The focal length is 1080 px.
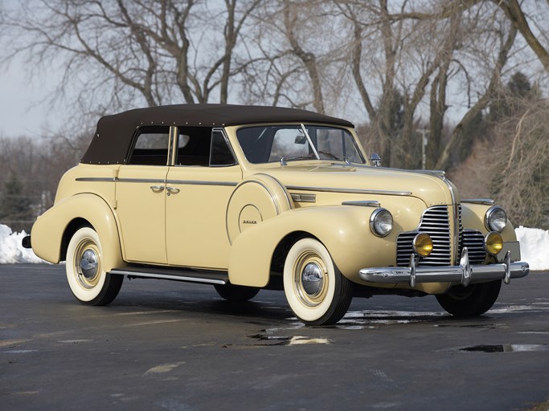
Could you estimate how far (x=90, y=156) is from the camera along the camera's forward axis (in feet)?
39.4

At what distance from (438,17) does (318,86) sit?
481 cm

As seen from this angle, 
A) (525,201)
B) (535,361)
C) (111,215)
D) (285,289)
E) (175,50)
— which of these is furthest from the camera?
(175,50)

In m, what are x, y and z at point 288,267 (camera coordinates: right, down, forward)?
(0.13, 0.55, 9.47)

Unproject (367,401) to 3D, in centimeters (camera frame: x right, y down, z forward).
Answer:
(50, 106, 581)

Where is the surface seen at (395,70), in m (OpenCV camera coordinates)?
(2.69, -3.00, 23.91)

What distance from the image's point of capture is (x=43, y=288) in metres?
13.4

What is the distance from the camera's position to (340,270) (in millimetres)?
8992

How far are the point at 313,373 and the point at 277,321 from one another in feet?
10.6

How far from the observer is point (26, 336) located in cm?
879

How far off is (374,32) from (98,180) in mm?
15165

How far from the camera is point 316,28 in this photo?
27.4 m

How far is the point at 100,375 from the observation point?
22.4 feet

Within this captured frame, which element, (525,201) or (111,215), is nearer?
(111,215)

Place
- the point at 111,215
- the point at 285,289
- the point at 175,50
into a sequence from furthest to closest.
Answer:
the point at 175,50 > the point at 111,215 > the point at 285,289

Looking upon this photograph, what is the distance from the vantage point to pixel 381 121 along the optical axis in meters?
26.8

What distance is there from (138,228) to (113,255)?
41 centimetres

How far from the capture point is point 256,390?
6.18 m

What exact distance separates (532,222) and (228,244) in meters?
14.1

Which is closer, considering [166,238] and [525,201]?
[166,238]

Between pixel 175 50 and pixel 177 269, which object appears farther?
pixel 175 50

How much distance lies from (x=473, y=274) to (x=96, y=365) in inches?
141

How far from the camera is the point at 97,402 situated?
5.95 metres
